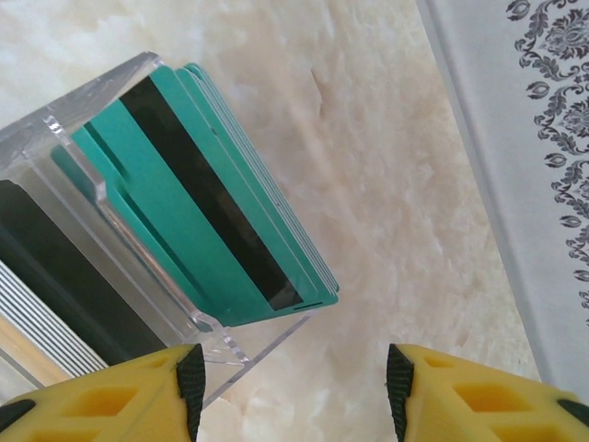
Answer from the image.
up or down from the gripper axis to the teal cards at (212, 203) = up
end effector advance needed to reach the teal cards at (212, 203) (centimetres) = 3
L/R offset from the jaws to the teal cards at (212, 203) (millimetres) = 26 to the left
